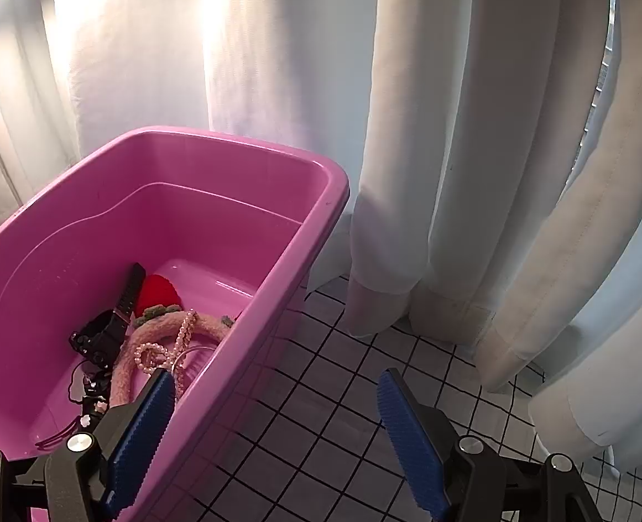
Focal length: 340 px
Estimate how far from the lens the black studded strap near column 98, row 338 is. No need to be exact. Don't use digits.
twenty-seven centimetres

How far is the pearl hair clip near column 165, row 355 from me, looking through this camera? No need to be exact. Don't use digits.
twenty-nine centimetres

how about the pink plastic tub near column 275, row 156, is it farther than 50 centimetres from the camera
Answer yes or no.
no

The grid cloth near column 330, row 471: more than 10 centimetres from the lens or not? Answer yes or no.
yes

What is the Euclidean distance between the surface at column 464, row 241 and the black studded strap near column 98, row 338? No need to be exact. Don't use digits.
thirty-six centimetres

